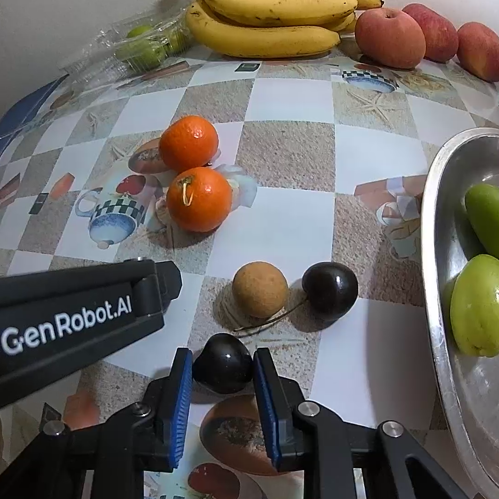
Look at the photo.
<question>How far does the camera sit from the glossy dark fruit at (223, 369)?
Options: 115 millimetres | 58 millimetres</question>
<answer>115 millimetres</answer>
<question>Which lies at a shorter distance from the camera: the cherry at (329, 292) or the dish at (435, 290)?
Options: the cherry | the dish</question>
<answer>the dish</answer>
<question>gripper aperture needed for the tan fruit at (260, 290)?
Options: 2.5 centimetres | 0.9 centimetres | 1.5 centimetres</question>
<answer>2.5 centimetres</answer>
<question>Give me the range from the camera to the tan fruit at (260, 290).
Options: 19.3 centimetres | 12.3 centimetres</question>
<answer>12.3 centimetres</answer>
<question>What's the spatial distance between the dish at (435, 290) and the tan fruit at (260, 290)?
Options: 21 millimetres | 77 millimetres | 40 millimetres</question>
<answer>77 millimetres</answer>
